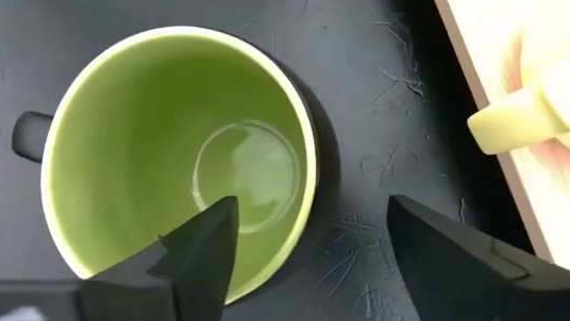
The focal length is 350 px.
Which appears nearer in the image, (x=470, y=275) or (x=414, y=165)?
(x=470, y=275)

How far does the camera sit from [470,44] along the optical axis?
144 millimetres

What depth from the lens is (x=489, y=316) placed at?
0.204ft

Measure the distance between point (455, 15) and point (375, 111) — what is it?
0.06 meters

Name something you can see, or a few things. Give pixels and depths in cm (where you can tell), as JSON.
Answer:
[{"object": "green mug", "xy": [177, 149], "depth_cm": 16.1}, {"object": "handle", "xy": [27, 133]}]

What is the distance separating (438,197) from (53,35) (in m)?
0.26

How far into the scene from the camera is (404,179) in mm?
182

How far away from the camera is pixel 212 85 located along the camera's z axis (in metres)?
0.14

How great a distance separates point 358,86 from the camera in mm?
192

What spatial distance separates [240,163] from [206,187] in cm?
2.2

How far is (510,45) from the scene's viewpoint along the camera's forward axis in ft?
0.46

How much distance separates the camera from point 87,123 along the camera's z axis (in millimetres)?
112

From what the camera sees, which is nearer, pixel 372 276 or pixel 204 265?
pixel 204 265

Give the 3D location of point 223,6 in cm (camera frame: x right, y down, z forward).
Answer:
(-3.8, -9.5, 21.1)

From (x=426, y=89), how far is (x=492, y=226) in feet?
0.25

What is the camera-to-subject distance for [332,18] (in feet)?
0.65

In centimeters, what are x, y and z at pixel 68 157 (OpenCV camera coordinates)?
(-6.9, -0.1, 10.9)
